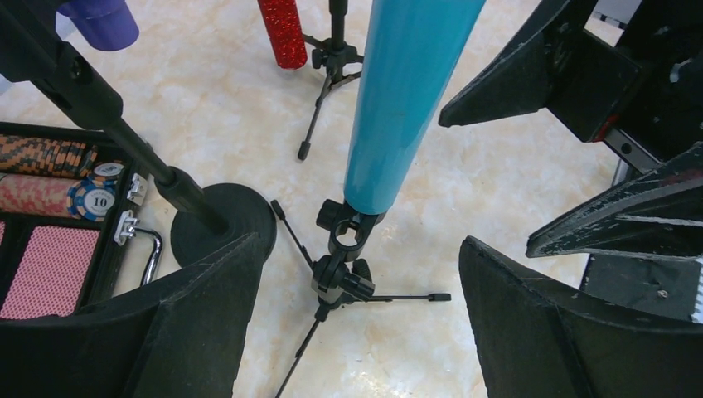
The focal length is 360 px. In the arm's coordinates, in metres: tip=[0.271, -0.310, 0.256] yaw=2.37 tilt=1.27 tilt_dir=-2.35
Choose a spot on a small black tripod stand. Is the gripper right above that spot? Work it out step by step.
Small black tripod stand: pixel (335, 54)
Where the gripper would land: (354, 271)
Error right in the image ≈ -0.021 m
Error up in the image ≈ 0.258 m
Image right, in the arm's axes = (cos(yaw), sin(yaw)) = (cos(2.37), sin(2.37)) = (-0.717, 0.697)
Image up, in the arm's axes = (-sin(yaw), cos(yaw)) = (-0.697, -0.717)
Move = error right × image right + error up × image up = -0.021 × (-0.717, 0.697) + 0.258 × (-0.697, -0.717) = (-0.165, -0.200) m
Target = tip + move = (0.271, -0.310) + (-0.165, -0.200) = (0.106, -0.510) m
Distance to move = √((-0.165)² + (-0.200)²) = 0.259 m
Lined up (within 0.02 m)? 0.259 ≥ 0.02, so no
